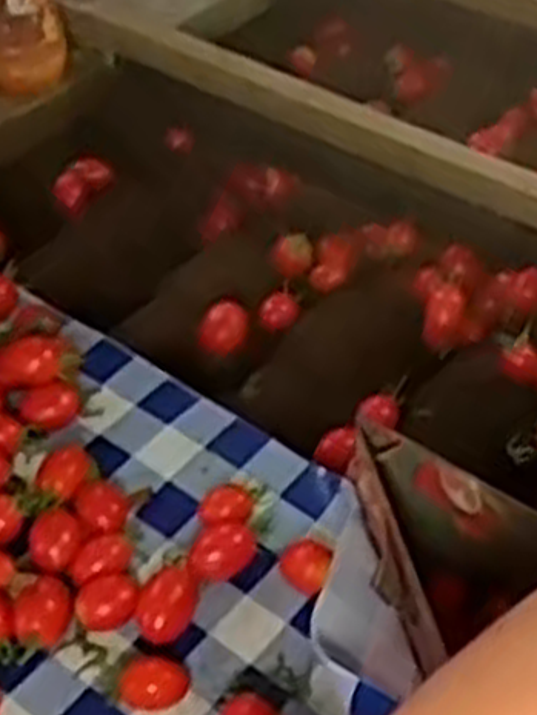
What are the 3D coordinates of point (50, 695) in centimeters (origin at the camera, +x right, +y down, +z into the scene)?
(-9.3, 14.6, 53.8)

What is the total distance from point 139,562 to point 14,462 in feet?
0.294

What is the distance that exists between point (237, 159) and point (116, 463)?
315 mm

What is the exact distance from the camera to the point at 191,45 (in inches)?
32.87

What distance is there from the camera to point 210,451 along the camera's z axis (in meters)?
0.619

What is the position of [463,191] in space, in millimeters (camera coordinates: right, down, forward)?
(117, -99, 724)

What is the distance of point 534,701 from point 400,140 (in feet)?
1.481

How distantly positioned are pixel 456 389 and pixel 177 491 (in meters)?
0.172

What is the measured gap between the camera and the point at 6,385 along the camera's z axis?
64.2 centimetres

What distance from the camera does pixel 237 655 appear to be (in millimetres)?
542

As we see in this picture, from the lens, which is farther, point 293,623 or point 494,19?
point 494,19

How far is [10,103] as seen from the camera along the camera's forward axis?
2.842 ft

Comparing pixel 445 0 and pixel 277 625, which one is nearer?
pixel 277 625

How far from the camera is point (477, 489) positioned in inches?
18.96

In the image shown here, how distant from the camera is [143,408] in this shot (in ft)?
2.106

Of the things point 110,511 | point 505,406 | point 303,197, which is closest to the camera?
point 110,511

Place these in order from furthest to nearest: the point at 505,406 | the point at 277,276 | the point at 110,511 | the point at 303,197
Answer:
the point at 303,197, the point at 277,276, the point at 505,406, the point at 110,511

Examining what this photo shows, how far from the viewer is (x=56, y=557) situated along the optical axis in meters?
0.566

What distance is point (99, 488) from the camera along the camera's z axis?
597mm

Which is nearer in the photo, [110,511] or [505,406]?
[110,511]

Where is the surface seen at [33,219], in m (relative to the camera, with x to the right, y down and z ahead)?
(-0.167, -0.099, 0.895)

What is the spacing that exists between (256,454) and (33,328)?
0.459ft

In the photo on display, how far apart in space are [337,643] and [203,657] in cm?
8.8
